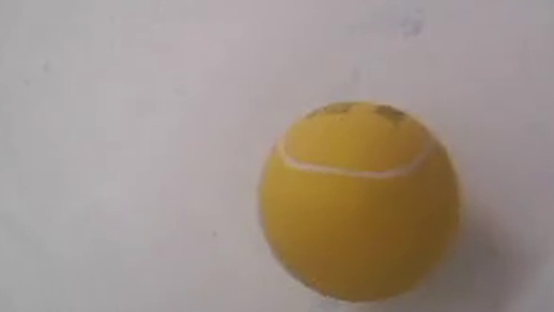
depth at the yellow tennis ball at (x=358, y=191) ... 238 mm
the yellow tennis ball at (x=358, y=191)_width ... 55 mm
